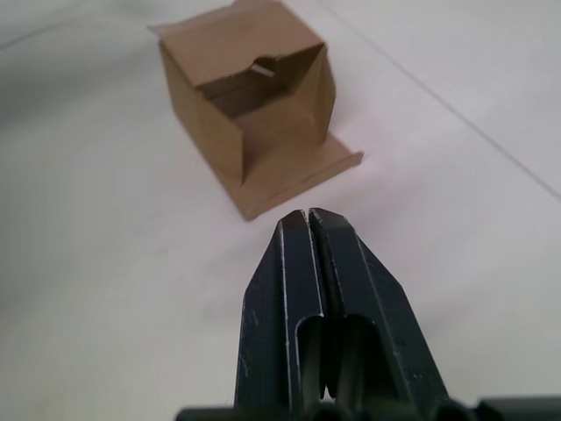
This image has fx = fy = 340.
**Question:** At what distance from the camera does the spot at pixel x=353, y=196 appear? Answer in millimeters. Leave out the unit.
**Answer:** 231

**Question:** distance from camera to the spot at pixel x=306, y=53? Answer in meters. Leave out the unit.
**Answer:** 0.221

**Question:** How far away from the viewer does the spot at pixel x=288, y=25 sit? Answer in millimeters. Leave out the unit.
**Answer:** 224

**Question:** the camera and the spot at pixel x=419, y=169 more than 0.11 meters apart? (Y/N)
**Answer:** Y

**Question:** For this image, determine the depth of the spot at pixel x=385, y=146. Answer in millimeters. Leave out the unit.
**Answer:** 254

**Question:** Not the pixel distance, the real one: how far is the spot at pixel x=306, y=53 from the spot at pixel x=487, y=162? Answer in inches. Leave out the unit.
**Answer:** 5.9

